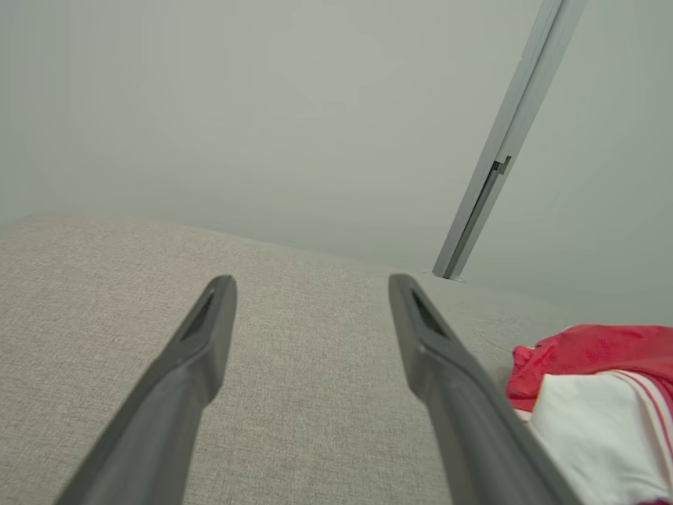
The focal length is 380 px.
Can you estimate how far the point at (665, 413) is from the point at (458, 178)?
58.7cm

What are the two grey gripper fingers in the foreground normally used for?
They are normally used to grasp and hold objects.

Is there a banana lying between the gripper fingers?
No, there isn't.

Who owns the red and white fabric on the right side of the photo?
The photo doesn't show who owns the fabric, so I can't tell.

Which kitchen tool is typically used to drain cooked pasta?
A colander.

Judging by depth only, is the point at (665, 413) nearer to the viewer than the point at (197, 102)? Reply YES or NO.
YES

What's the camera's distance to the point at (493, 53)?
63.7cm

